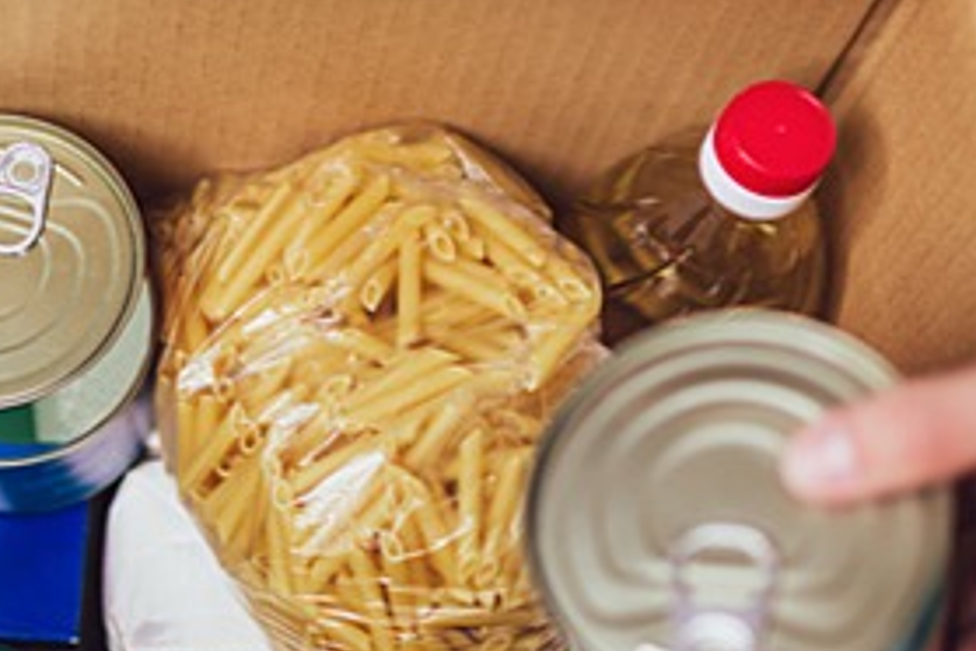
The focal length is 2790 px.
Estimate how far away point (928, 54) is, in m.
0.717
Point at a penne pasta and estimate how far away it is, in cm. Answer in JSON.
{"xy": [376, 428], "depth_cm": 71.0}
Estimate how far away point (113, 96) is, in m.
0.756
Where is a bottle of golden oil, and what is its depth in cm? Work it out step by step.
Position in the image: (715, 215)
Endpoints: (603, 288), (834, 134)
Span in the image = √((834 − 603)² + (288 − 134)²) = 278 px
Real span ≈ 7.5 cm
Depth = focal length × real span ÷ span in the image = 2790 × 7.5 ÷ 278 = 75.3 cm
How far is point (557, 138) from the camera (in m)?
0.774
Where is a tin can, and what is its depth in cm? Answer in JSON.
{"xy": [736, 554], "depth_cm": 59.5}
